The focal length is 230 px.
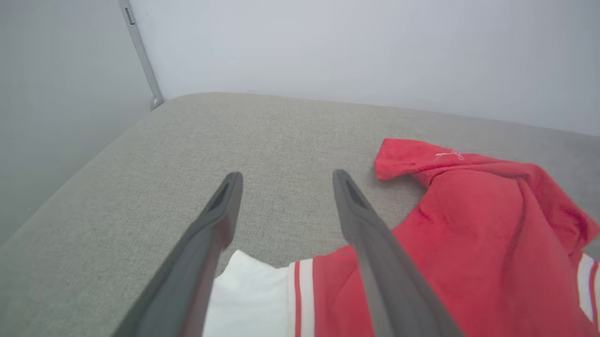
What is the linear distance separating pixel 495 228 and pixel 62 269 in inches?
14.14

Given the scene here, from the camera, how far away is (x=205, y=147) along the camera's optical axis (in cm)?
30.8

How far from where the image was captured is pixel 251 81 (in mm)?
613

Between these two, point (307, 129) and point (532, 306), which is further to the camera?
point (307, 129)

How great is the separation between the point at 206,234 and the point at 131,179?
0.26m

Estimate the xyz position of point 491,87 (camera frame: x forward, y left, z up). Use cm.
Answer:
(52.6, -45.6, 17.5)

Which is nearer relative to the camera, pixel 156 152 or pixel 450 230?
pixel 450 230

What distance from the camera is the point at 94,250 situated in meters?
0.20

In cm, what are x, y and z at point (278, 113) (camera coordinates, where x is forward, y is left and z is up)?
(38.5, 3.4, 8.0)

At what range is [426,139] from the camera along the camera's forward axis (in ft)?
1.08

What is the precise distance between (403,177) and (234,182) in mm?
226

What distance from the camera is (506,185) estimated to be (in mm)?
193

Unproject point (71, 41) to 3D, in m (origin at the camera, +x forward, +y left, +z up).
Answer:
(0.414, 0.435, 0.230)

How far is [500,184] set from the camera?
193 millimetres

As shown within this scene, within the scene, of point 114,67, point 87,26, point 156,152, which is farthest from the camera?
point 114,67

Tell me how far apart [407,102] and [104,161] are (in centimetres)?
62.2

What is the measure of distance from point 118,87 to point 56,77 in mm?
139

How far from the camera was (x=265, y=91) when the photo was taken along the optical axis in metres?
0.62

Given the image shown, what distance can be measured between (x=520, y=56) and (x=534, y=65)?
0.147 feet

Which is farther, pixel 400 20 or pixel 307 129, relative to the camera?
pixel 400 20

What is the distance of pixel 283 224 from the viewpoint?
21.9cm

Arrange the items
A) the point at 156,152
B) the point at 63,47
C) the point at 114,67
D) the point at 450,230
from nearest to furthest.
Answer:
the point at 450,230 → the point at 156,152 → the point at 63,47 → the point at 114,67

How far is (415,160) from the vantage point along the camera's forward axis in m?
0.24
